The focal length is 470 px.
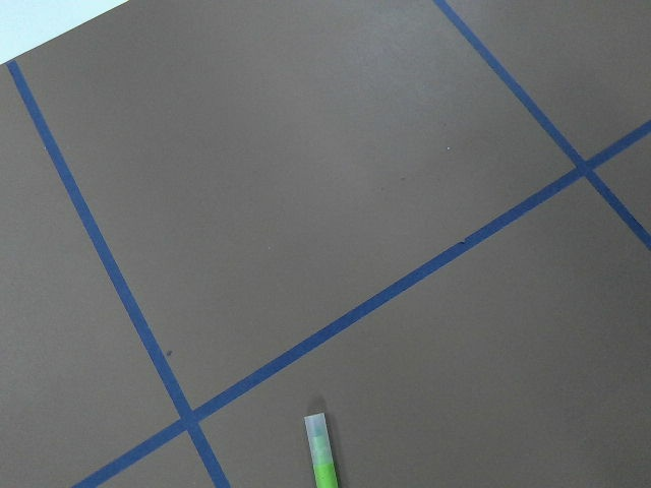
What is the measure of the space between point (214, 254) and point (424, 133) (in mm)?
222

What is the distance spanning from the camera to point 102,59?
0.472 m

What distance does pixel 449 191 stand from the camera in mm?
423

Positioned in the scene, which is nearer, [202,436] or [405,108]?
[202,436]

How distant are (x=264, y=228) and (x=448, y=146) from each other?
0.184 metres

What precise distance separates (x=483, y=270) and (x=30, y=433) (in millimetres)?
393

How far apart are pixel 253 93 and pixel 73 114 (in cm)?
17.5

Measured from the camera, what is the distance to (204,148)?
441mm

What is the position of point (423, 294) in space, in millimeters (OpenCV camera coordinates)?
(83, 41, 398)

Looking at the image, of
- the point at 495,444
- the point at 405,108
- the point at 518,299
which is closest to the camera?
the point at 495,444

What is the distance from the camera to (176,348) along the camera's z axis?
391 mm

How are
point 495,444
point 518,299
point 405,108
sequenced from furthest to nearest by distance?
point 405,108, point 518,299, point 495,444

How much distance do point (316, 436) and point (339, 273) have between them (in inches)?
5.14

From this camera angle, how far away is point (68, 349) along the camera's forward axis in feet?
1.288

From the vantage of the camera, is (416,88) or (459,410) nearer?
(459,410)

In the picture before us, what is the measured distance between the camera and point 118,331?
396 mm

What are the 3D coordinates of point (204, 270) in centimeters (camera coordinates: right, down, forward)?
(-10.4, 2.2, 40.8)

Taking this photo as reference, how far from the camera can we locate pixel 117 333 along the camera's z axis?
39.5 cm

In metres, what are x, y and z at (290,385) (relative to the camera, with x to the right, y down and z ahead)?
(-0.028, 0.113, 0.380)

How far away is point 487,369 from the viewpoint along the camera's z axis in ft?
1.245

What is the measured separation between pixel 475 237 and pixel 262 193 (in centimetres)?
19.2

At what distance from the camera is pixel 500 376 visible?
378 millimetres

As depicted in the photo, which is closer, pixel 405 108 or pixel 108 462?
pixel 108 462
